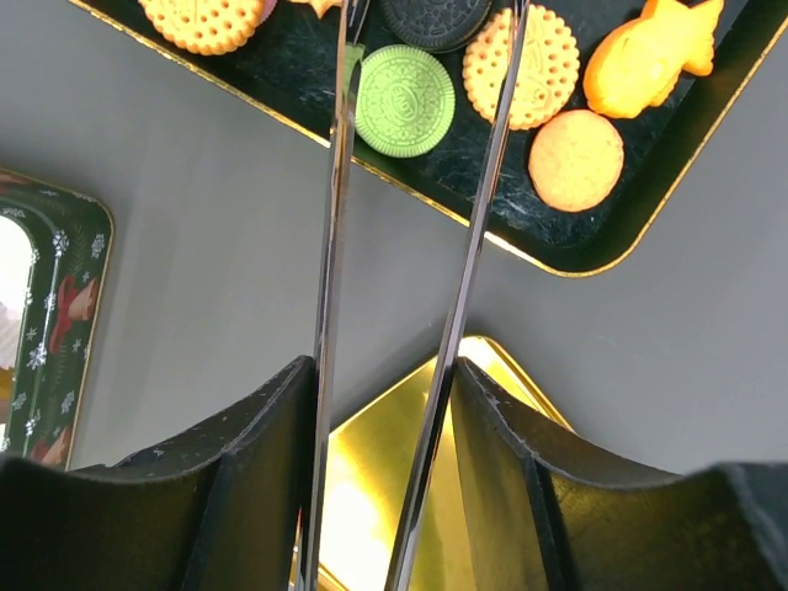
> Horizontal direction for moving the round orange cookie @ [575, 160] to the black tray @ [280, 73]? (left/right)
Left.
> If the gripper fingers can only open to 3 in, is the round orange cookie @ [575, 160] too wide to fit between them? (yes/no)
No.
